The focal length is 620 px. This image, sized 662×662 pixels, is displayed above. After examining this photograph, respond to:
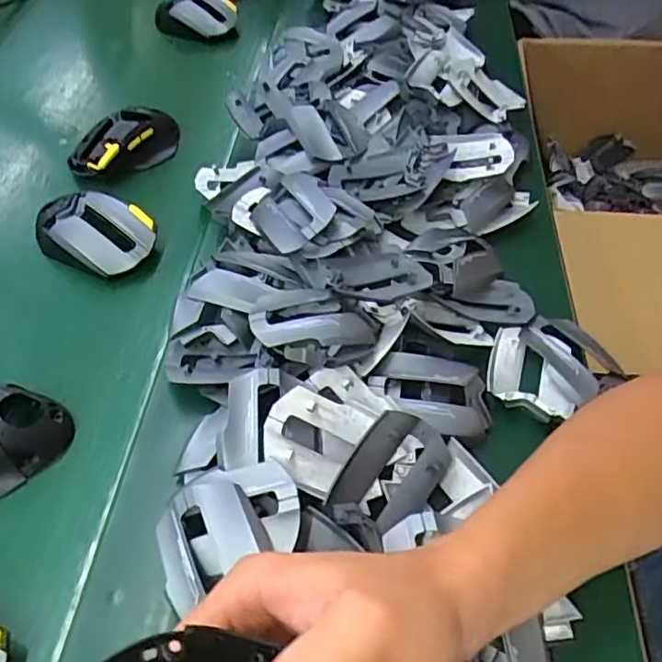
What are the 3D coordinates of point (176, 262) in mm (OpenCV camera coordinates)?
(-126, -56, 504)

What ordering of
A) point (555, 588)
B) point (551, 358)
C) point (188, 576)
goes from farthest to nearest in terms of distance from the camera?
point (551, 358)
point (188, 576)
point (555, 588)

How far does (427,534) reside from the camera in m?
0.34

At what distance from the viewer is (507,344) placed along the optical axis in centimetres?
44.4

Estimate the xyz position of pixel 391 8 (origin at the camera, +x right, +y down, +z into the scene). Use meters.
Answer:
(0.071, -0.380, 0.733)

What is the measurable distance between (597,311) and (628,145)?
37.8 cm

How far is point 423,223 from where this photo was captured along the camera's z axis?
530 millimetres

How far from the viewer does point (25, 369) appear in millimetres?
450

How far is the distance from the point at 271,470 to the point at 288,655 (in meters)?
0.16

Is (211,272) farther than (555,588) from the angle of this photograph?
Yes

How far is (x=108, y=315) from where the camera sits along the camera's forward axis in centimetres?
49.3

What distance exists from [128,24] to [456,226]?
33.91 inches

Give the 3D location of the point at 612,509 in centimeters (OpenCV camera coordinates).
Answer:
(14.2, 9.0, 31.4)

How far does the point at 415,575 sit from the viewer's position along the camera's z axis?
0.23 meters

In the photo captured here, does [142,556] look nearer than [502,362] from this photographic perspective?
Yes

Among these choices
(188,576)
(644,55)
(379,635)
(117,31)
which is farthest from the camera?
(117,31)

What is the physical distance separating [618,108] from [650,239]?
0.38 meters

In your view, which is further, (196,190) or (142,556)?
(196,190)

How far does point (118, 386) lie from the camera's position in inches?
17.40

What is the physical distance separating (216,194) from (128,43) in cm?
76.3

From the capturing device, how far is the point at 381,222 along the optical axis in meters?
0.52

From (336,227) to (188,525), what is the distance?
0.766 feet

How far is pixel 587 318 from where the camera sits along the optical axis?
0.66m
